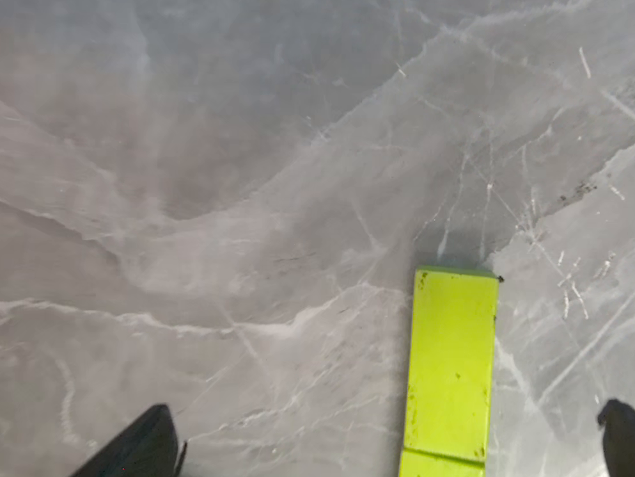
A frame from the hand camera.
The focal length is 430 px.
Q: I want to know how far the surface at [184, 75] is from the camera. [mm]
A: 207 mm
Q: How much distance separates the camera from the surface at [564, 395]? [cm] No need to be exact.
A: 16 cm
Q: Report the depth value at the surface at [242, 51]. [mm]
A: 197 mm
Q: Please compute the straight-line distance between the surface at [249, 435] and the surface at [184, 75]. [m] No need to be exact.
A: 0.15 m
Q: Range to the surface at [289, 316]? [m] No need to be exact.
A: 0.19 m
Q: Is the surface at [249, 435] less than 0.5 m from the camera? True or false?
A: True
